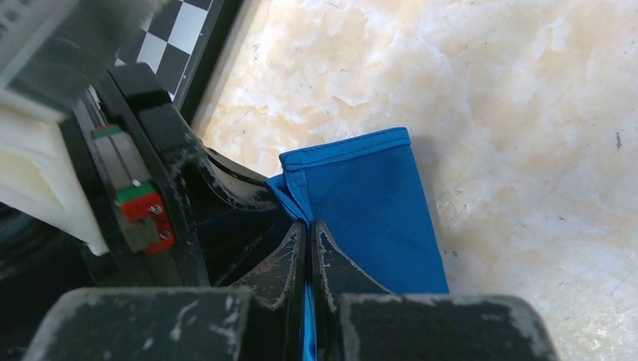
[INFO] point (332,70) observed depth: 21.3 cm.
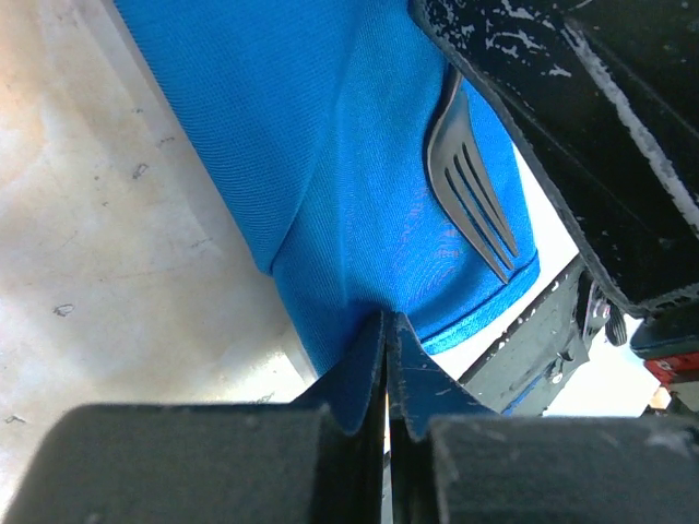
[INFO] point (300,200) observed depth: 10.1 cm.
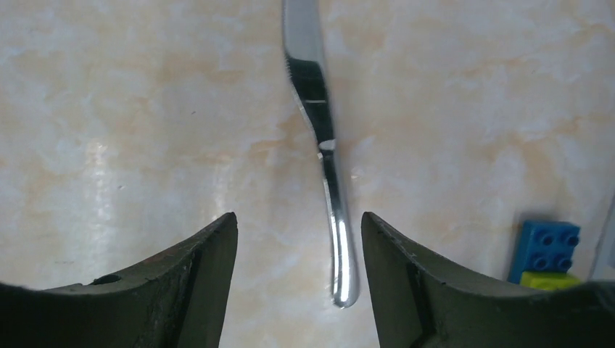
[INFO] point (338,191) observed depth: 20.6 cm.
